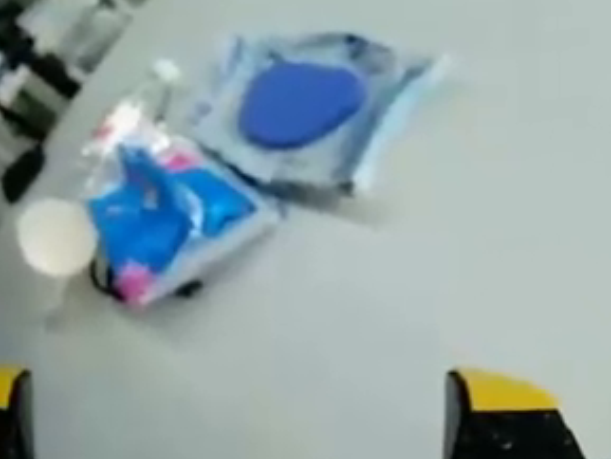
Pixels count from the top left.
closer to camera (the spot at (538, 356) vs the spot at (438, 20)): The spot at (538, 356)
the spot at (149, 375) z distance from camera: 10.6 inches
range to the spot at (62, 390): 12.0 inches
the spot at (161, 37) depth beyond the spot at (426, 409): 13.8 inches
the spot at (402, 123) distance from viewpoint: 10.1 inches
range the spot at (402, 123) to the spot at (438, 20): 3.6 inches
